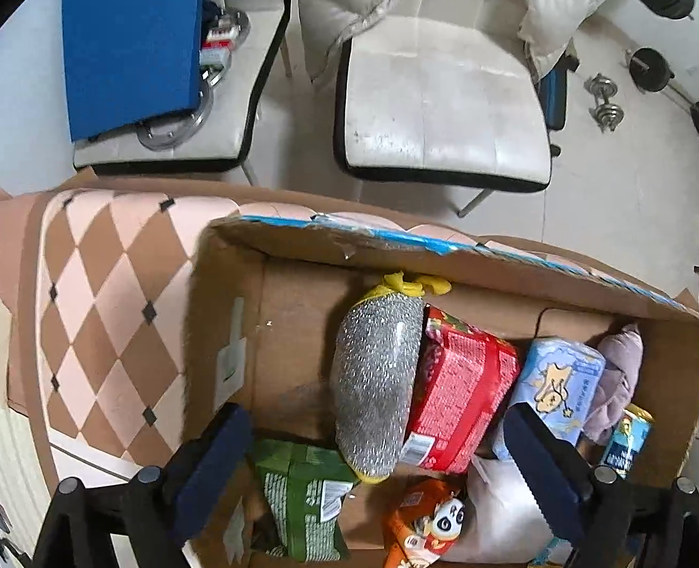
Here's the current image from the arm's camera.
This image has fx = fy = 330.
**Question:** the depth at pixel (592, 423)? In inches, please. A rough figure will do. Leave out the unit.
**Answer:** 7

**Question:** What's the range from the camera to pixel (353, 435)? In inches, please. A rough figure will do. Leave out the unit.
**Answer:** 7

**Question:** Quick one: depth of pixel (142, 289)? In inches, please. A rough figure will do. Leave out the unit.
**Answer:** 8

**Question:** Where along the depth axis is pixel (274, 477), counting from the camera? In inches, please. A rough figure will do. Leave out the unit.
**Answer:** 7

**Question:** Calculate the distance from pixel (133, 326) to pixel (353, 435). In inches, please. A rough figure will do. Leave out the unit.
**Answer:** 7

